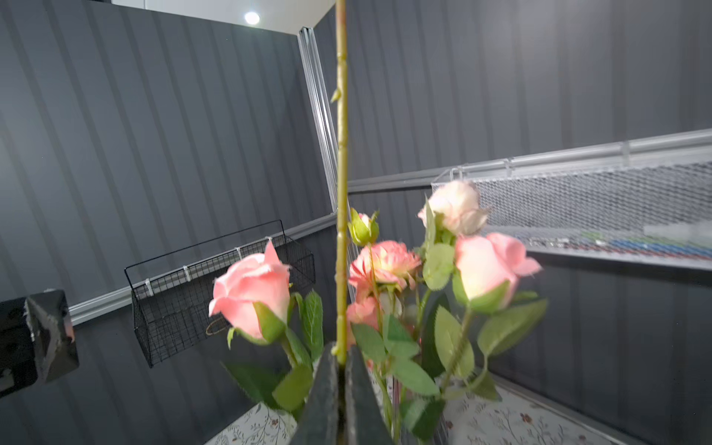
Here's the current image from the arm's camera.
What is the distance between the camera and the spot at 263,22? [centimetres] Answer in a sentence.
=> In camera coordinates, the spot at 263,22 has a depth of 71.0 centimetres.
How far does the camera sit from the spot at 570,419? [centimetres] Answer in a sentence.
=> Looking through the camera, the spot at 570,419 is about 46.8 centimetres away.
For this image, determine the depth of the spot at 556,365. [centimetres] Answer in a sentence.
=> The distance from the camera to the spot at 556,365 is 50.5 centimetres.
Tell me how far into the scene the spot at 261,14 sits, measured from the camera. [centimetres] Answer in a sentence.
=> In camera coordinates, the spot at 261,14 has a depth of 68.1 centimetres.
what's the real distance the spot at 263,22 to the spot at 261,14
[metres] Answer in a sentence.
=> Between the spot at 263,22 and the spot at 261,14, the distance is 0.030 metres.
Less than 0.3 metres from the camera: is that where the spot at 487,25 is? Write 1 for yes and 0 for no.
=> 0
